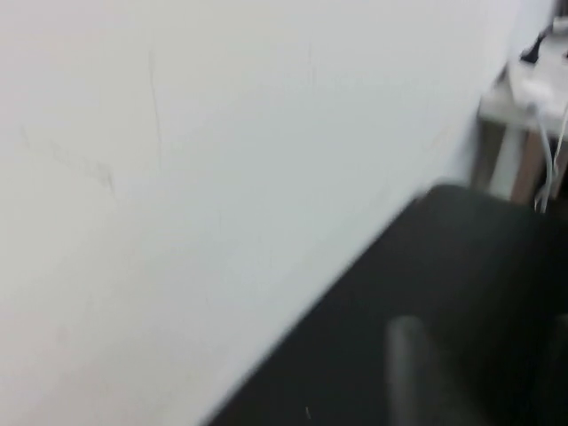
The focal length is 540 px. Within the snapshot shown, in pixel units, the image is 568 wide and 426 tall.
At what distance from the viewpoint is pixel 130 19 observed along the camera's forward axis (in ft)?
0.852

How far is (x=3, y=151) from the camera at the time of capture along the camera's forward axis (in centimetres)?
23.5

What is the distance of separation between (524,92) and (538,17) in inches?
5.76

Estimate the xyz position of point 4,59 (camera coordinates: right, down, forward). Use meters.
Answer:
(-0.115, -0.065, 0.222)

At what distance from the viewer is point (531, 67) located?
2.406 ft

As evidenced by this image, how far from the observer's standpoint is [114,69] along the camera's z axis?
26.3 cm

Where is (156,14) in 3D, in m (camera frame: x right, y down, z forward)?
(-0.064, -0.101, 0.270)

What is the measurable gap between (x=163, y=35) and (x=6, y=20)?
0.259ft

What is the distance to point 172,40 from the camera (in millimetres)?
283

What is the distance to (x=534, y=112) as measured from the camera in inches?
26.64

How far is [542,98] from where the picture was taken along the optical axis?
2.236 feet

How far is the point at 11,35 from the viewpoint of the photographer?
0.221 m

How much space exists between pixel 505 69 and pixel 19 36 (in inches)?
25.93

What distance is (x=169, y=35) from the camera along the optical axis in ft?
0.919

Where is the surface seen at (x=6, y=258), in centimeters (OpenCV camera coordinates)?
(-13.2, 1.9, 25.6)
